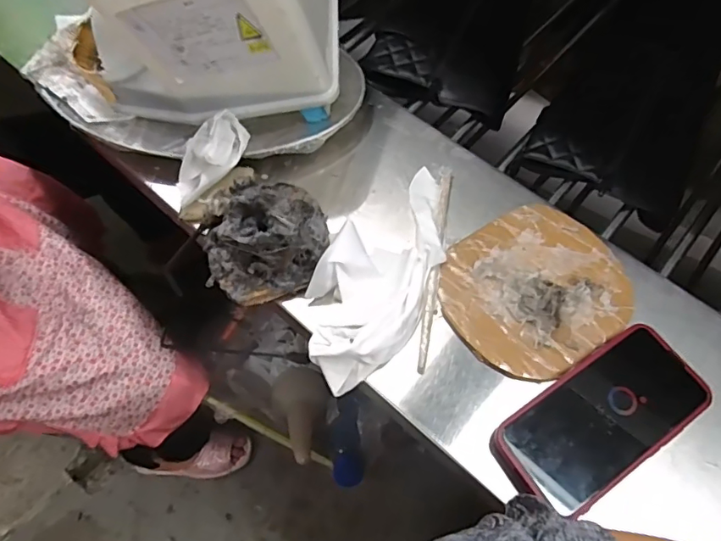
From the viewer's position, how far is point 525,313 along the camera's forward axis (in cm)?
40.3

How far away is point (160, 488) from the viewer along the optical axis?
43.45 inches

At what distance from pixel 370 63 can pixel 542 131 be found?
20.5cm

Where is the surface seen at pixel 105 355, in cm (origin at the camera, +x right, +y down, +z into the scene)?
(-33.6, 11.3, 70.3)

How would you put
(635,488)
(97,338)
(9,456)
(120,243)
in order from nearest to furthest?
(635,488)
(97,338)
(120,243)
(9,456)

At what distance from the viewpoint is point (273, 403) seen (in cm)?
81.7

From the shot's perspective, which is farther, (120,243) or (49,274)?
(120,243)

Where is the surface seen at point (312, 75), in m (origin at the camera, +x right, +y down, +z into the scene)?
(-0.042, -0.173, 0.454)

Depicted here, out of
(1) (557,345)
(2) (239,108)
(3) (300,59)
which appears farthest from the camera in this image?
(2) (239,108)

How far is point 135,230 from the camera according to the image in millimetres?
1031

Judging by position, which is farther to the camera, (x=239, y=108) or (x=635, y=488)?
(x=239, y=108)

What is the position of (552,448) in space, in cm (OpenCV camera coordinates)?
(13.9, 12.8, 35.5)

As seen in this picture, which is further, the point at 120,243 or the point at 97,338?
the point at 120,243

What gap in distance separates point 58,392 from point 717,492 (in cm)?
72.5

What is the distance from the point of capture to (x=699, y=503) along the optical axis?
34.3 centimetres

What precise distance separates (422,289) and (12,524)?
3.674ft

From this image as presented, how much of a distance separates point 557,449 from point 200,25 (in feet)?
1.370

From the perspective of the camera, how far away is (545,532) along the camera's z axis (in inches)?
11.48

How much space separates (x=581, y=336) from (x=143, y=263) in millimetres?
934

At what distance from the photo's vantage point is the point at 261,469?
1.095 meters

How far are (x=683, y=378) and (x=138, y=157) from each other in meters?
0.515

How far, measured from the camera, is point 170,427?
0.782m

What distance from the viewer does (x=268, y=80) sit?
1.491ft
